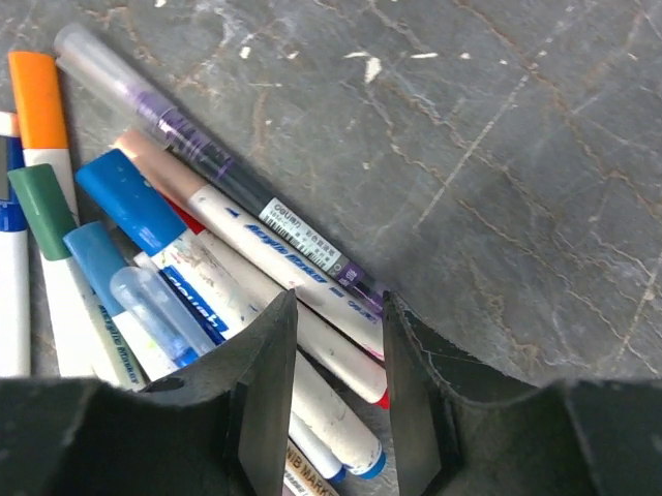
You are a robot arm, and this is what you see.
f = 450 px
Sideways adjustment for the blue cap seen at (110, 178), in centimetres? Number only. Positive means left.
+6.5
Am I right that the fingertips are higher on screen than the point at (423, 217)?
no
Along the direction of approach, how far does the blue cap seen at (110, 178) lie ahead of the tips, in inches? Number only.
0.6
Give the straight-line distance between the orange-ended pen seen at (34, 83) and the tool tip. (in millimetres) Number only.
120
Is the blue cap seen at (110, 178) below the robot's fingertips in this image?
no
